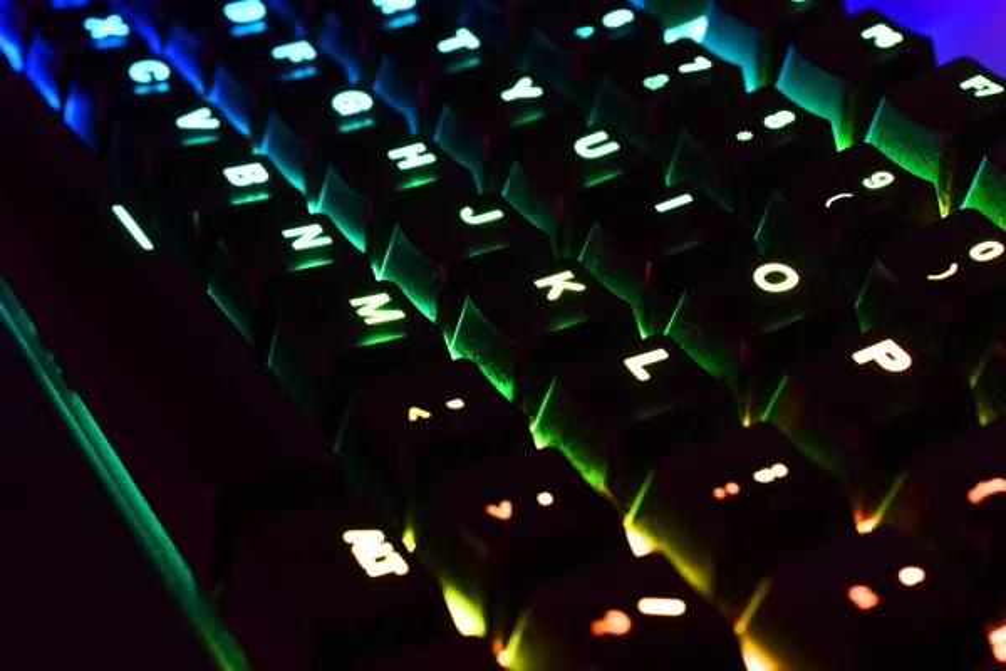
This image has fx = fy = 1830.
how wide the green glowing key at <537, 326> is?
Answer: About 0.016 m.
How wide is the black keycap at <740, 510>, for grasping purposes?
Answer: About 0.016 m.
Depth reading at the black keycap at <740, 510>?
Answer: About 0.142 m.
